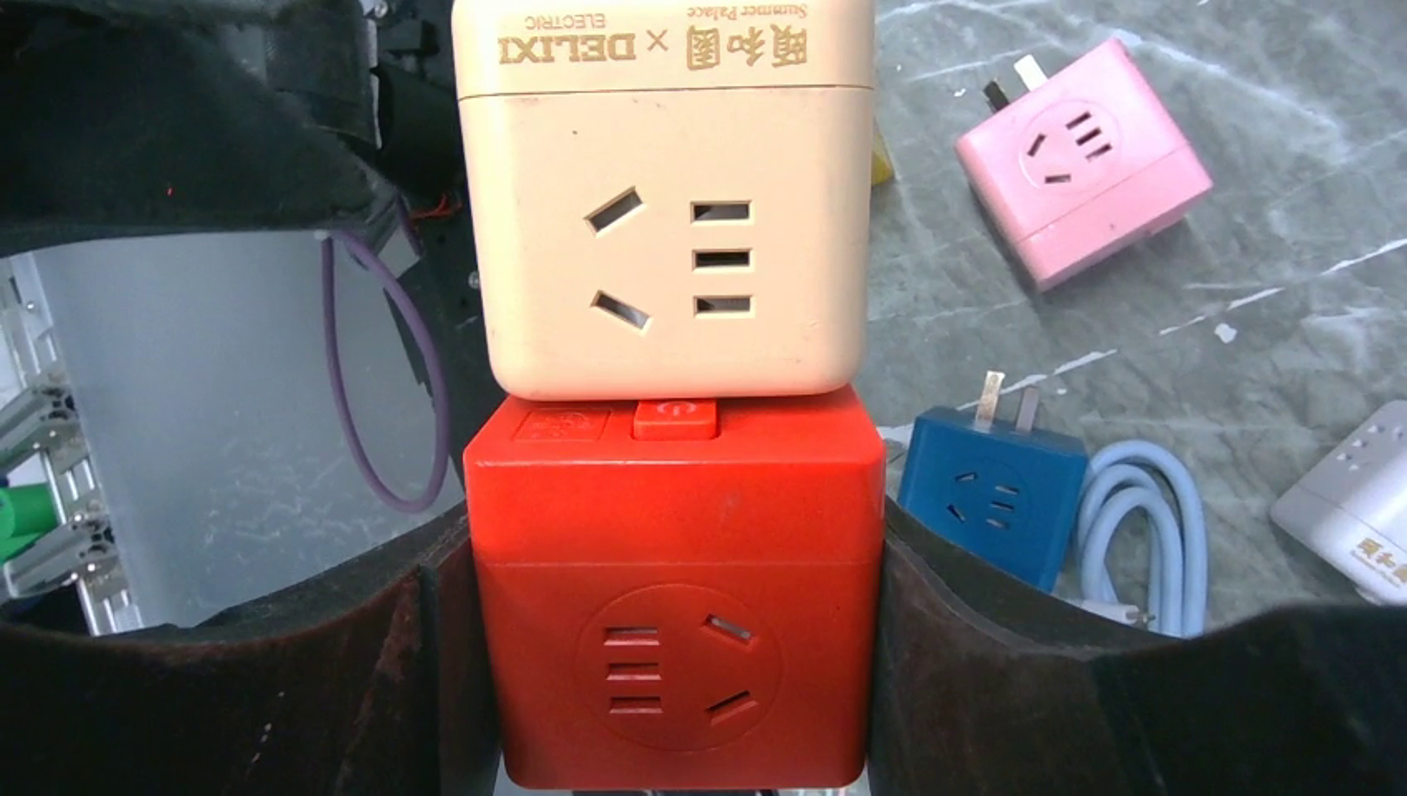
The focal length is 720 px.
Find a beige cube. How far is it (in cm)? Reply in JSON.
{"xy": [664, 199], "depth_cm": 9.5}
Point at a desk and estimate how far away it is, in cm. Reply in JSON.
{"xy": [1295, 218], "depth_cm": 26.1}
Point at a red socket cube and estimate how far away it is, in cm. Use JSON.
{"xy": [674, 616], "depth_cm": 10.1}
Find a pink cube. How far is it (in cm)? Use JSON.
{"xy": [1080, 158], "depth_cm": 23.7}
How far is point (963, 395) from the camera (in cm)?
31.3
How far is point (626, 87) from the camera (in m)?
0.092
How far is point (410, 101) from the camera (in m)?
0.357
